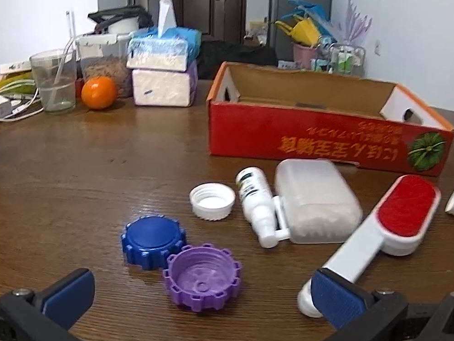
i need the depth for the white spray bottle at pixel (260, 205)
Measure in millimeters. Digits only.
295
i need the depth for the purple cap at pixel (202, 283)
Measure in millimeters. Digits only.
246
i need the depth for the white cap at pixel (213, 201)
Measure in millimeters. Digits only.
320
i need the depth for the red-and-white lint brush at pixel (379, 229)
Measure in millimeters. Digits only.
267
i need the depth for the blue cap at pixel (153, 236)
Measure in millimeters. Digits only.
270
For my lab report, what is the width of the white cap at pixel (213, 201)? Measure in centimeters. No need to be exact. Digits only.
4
